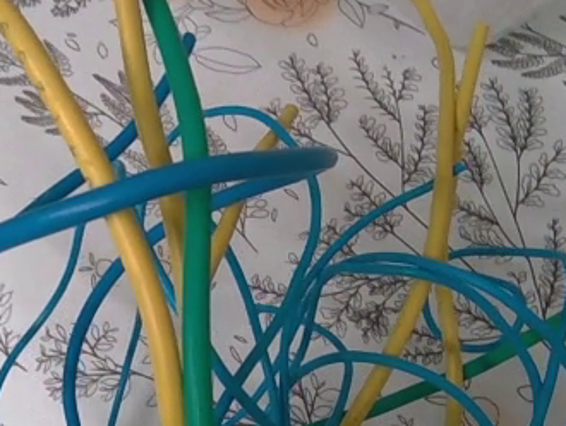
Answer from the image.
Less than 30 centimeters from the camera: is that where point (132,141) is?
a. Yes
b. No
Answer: a. Yes
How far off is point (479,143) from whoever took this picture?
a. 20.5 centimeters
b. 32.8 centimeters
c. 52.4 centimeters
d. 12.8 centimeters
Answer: a. 20.5 centimeters
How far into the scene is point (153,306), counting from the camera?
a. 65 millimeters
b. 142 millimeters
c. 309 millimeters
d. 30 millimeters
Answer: a. 65 millimeters
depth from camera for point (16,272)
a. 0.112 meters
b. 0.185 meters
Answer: b. 0.185 meters
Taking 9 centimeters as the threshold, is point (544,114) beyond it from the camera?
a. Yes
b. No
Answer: a. Yes
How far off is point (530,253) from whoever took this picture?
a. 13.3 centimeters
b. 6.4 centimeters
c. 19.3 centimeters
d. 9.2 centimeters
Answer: c. 19.3 centimeters
